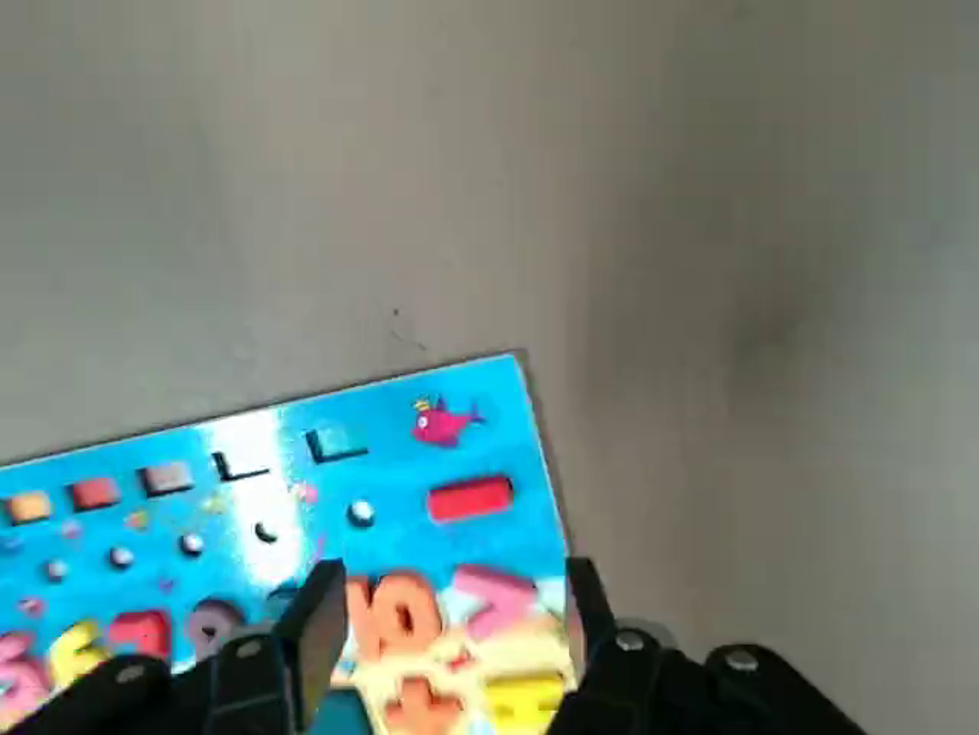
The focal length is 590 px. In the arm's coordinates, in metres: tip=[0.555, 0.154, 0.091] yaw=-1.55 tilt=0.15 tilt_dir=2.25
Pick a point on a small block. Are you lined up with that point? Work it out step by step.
Small block: at (461, 501)
Spot straight below the gripper: (496, 461)
Error right in the image ≈ -0.014 m
Error up in the image ≈ -0.017 m
Image right, in the arm's axes = (cos(yaw), sin(yaw)) = (cos(-1.55), sin(-1.55)) = (0.021, -1.000)
Image up, in the arm's axes = (-sin(yaw), cos(yaw)) = (1.000, 0.021)
Move = error right × image right + error up × image up = -0.014 × (0.021, -1.000) + (-0.017) × (1.000, 0.021) = (-0.017, 0.014) m
Target = tip + move = (0.555, 0.154) + (-0.017, 0.014) = (0.538, 0.168) m
Length of the move = √((-0.017)² + 0.014²) = 0.022 m
Lined up (within 0.02 m)? 0.022 ≥ 0.02, so no
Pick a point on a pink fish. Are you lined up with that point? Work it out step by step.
Pink fish: at (439, 427)
Spot straight below the gripper: (496, 461)
Error right in the image ≈ -0.023 m
Error up in the image ≈ 0.013 m
Image right, in the arm's axes = (cos(yaw), sin(yaw)) = (cos(-1.55), sin(-1.55)) = (0.021, -1.000)
Image up, in the arm's axes = (-sin(yaw), cos(yaw)) = (1.000, 0.021)
Move = error right × image right + error up × image up = -0.023 × (0.021, -1.000) + 0.013 × (1.000, 0.021) = (0.013, 0.023) m
Target = tip + move = (0.555, 0.154) + (0.013, 0.023) = (0.568, 0.177) m
Length of the move = √(0.013² + 0.023²) = 0.026 m
Lined up (within 0.02 m)? 0.026 ≥ 0.02, so no
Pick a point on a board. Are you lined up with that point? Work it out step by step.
Board: at (161, 542)
Spot straight below the gripper: (496, 461)
Error right in the image ≈ -0.152 m
Error up in the image ≈ -0.044 m
Image right, in the arm's axes = (cos(yaw), sin(yaw)) = (cos(-1.55), sin(-1.55)) = (0.021, -1.000)
Image up, in the arm's axes = (-sin(yaw), cos(yaw)) = (1.000, 0.021)
Move = error right × image right + error up × image up = -0.152 × (0.021, -1.000) + (-0.044) × (1.000, 0.021) = (-0.047, 0.151) m
Target = tip + move = (0.555, 0.154) + (-0.047, 0.151) = (0.508, 0.305) m
Length of the move = √((-0.047)² + 0.151²) = 0.158 m
Lined up (within 0.02 m)? 0.158 ≥ 0.02, so no
